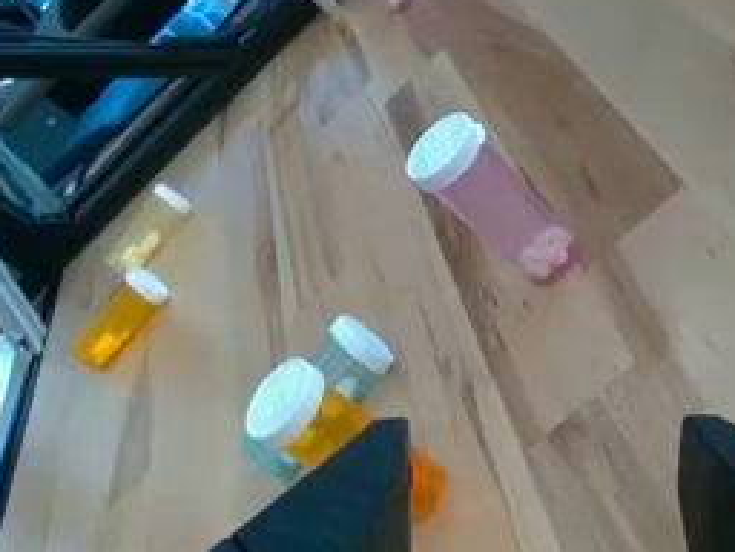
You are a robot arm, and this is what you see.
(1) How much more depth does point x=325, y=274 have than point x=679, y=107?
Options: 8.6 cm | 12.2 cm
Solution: 12.2 cm
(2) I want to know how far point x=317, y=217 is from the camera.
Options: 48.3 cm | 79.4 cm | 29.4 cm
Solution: 48.3 cm
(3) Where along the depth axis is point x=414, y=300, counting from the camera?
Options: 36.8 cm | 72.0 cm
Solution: 36.8 cm
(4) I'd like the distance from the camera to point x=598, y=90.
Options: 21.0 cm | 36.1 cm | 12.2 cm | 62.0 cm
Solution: 36.1 cm
